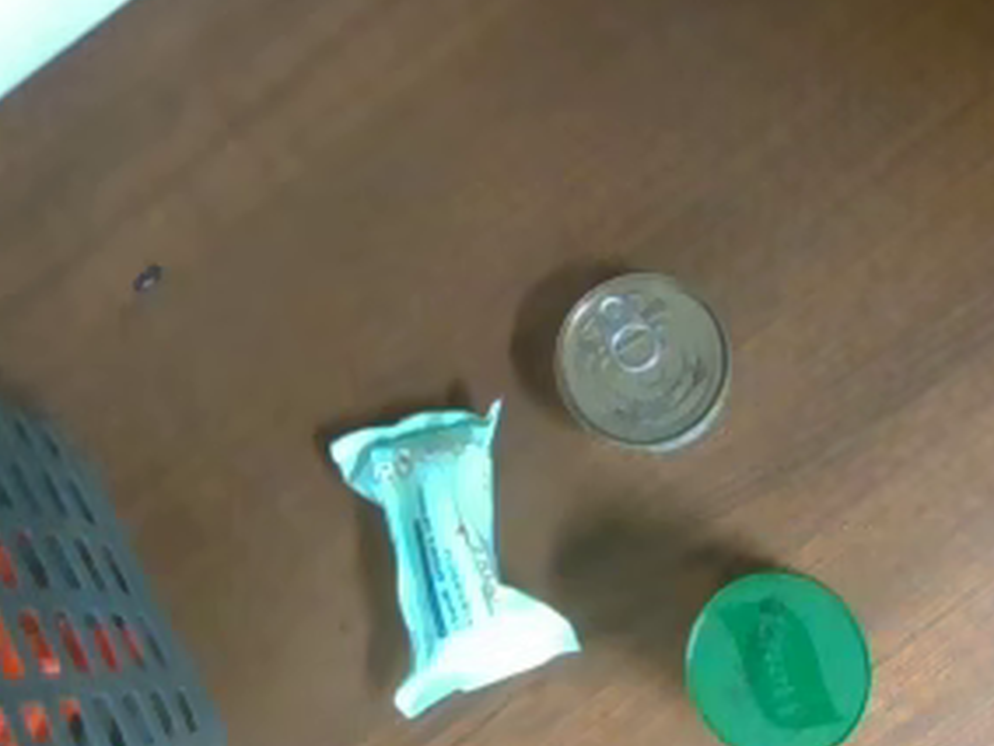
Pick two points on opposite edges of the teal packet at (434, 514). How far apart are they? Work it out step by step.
Real size: about 11.5 cm
Edge pixels: (404, 423), (490, 682)
Size in the image = sqrt((490 - 404)^2 + (682 - 423)^2) = 273 px
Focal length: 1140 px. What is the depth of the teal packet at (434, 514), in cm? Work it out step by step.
Distance = focal length * real size / size in the image = 1140 * 11.5 / 273 = 48.0 cm
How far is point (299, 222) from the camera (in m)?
0.574
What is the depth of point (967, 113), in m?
0.529
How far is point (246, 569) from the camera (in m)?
0.530
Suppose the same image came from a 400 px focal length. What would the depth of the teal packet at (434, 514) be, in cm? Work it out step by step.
Distance = focal length * real size / size in the image = 400 * 11.5 / 273 = 16.8 cm
